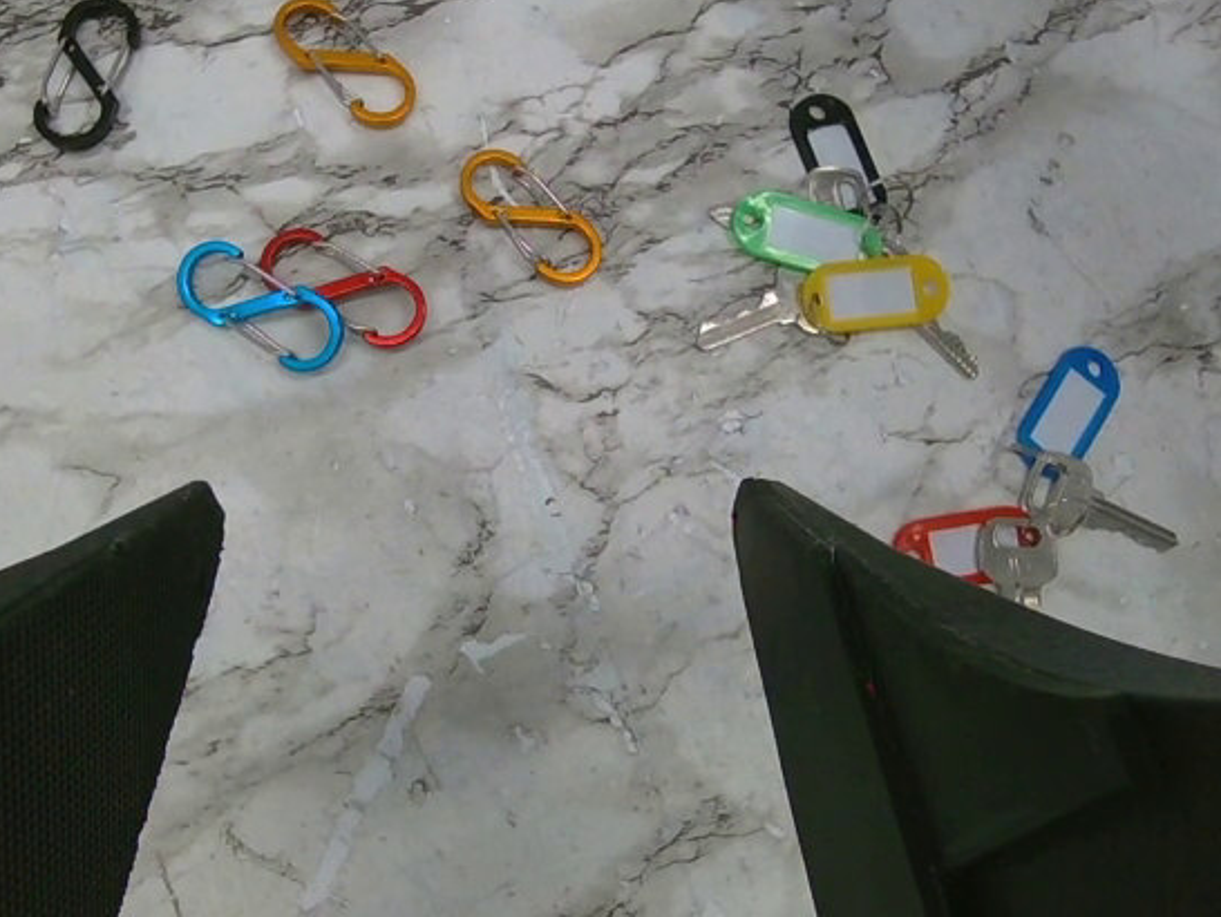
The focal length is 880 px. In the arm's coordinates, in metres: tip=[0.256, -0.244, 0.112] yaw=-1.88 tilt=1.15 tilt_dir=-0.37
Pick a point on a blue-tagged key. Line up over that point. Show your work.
Blue-tagged key: at (1067, 399)
Where the gripper would land: (447, 553)
Gap right in the picture: about 0.197 m
Gap up in the picture: about 0.048 m
Picture right, in the arm's axes = (cos(yaw), sin(yaw)) = (cos(-1.88), sin(-1.88)) = (-0.304, -0.953)
Picture up, in the arm's axes = (-sin(yaw), cos(yaw)) = (0.953, -0.304)
Move = gap right * picture right + gap up * picture up = 0.197 * (-0.304, -0.953) + 0.048 * (0.953, -0.304) = (-0.014, -0.202) m
Goal = tip + move = (0.256, -0.244) + (-0.014, -0.202) = (0.242, -0.446) m
Distance to move = sqrt((-0.014)^2 + (-0.202)^2) = 0.202 m
Already lined up (within 0.02 m)? 0.202 >= 0.02, so no
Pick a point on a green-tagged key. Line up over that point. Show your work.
Green-tagged key: at (803, 229)
Where the gripper would land: (447, 553)
Gap right in the picture: about 0.110 m
Gap up in the picture: about 0.100 m
Picture right, in the arm's axes = (cos(yaw), sin(yaw)) = (cos(-1.88), sin(-1.88)) = (-0.304, -0.953)
Picture up, in the arm's axes = (-sin(yaw), cos(yaw)) = (0.953, -0.304)
Move = gap right * picture right + gap up * picture up = 0.110 * (-0.304, -0.953) + 0.100 * (0.953, -0.304) = (0.062, -0.135) m
Goal = tip + move = (0.256, -0.244) + (0.062, -0.135) = (0.318, -0.379) m
Distance to move = sqrt(0.062^2 + (-0.135)^2) = 0.149 m
Already lined up (within 0.02 m)? 0.149 >= 0.02, so no
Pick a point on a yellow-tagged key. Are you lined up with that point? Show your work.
Yellow-tagged key: at (875, 291)
Where the gripper would land: (447, 553)
Gap right in the picture: about 0.131 m
Gap up in the picture: about 0.080 m
Picture right, in the arm's axes = (cos(yaw), sin(yaw)) = (cos(-1.88), sin(-1.88)) = (-0.304, -0.953)
Picture up, in the arm's axes = (-sin(yaw), cos(yaw)) = (0.953, -0.304)
Move = gap right * picture right + gap up * picture up = 0.131 * (-0.304, -0.953) + 0.080 * (0.953, -0.304) = (0.036, -0.149) m
Goal = tip + move = (0.256, -0.244) + (0.036, -0.149) = (0.292, -0.393) m
Distance to move = sqrt(0.036^2 + (-0.149)^2) = 0.153 m
Lined up (within 0.02 m)? 0.153 >= 0.02, so no
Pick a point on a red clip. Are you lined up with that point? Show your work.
Red clip: at (352, 287)
Where the gripper would land: (447, 553)
Gap right in the picture: about -0.029 m
Gap up in the picture: about 0.074 m
Picture right, in the arm's axes = (cos(yaw), sin(yaw)) = (cos(-1.88), sin(-1.88)) = (-0.304, -0.953)
Picture up, in the arm's axes = (-sin(yaw), cos(yaw)) = (0.953, -0.304)
Move = gap right * picture right + gap up * picture up = -0.029 * (-0.304, -0.953) + 0.074 * (0.953, -0.304) = (0.079, 0.005) m
Goal = tip + move = (0.256, -0.244) + (0.079, 0.005) = (0.335, -0.239) m
Distance to move = sqrt(0.079^2 + 0.005^2) = 0.079 m
Lined up (within 0.02 m)? 0.079 >= 0.02, so no
